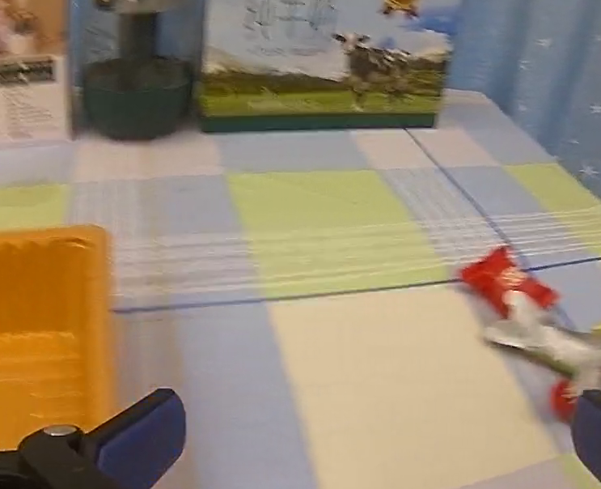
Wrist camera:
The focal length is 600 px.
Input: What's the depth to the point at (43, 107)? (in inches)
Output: 22.4
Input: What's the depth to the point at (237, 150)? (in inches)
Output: 23.9
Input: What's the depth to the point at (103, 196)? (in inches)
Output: 20.4
